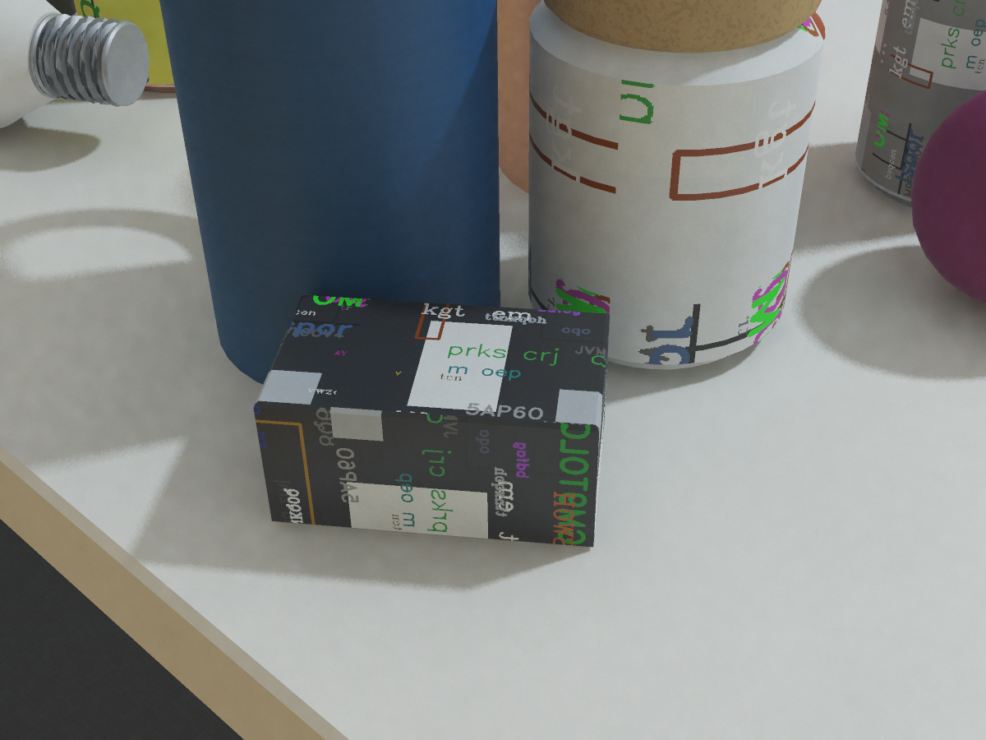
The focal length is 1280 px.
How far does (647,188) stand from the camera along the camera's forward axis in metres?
0.271

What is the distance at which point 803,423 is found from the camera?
0.290 meters

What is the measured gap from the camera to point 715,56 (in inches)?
10.11

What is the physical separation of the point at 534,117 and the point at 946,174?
100 mm

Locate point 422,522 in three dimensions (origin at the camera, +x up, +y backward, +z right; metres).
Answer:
(-0.031, -0.261, -0.014)

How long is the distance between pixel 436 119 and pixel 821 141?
17.8 cm

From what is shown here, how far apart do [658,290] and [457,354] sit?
54 millimetres

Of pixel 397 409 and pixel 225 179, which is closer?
pixel 397 409

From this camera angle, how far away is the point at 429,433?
0.806ft

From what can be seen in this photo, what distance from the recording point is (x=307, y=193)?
26.5 cm

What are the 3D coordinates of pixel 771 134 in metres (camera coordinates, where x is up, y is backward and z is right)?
(0.050, -0.268, 0.059)

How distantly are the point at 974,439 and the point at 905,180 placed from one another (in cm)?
10.1

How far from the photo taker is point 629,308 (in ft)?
0.953

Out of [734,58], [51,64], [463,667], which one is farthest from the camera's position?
[51,64]

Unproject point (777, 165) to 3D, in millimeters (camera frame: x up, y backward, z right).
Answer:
(44, -275, 61)

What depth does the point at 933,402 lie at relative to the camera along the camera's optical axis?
0.296m

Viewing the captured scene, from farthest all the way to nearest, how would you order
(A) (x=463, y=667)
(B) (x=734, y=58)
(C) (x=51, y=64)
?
(C) (x=51, y=64), (B) (x=734, y=58), (A) (x=463, y=667)

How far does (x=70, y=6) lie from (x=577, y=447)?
0.337m

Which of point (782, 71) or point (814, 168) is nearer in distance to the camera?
point (782, 71)

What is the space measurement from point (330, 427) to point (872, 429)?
124 millimetres

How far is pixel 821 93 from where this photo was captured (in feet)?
1.398

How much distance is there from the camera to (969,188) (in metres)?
0.296
